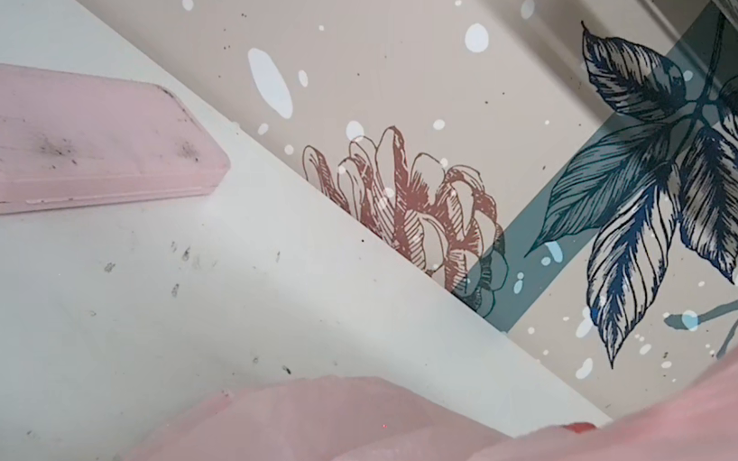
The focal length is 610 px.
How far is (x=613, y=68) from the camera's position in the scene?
1.949ft

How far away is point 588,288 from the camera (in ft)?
2.27

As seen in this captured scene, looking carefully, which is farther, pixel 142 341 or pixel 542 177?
pixel 542 177

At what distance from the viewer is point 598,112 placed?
24.07 inches

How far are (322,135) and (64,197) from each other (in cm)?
30.6

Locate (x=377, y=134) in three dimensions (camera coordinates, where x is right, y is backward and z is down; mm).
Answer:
(10, -622, -88)

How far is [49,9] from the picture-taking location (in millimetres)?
513

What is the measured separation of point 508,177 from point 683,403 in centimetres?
57.1

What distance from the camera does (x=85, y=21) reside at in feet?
1.77

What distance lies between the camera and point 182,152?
43.4 centimetres

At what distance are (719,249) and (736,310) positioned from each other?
3.42 inches

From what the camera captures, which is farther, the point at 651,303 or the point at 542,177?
the point at 651,303

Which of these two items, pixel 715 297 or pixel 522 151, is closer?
pixel 522 151

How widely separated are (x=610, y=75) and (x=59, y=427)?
21.42 inches

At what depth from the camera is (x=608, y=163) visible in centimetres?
63.3

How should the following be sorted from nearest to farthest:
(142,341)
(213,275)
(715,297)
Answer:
(142,341) → (213,275) → (715,297)

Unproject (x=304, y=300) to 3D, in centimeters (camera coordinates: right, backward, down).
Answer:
(-4.9, -46.6, 5.2)

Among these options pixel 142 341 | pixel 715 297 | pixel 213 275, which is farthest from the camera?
pixel 715 297

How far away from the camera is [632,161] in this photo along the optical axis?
63.1 centimetres

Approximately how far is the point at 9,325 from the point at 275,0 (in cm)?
38.0

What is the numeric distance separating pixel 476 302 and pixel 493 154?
0.544 feet

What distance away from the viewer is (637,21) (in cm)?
57.6

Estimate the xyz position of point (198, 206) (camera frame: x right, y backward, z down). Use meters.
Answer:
(-0.126, -0.460, -0.015)
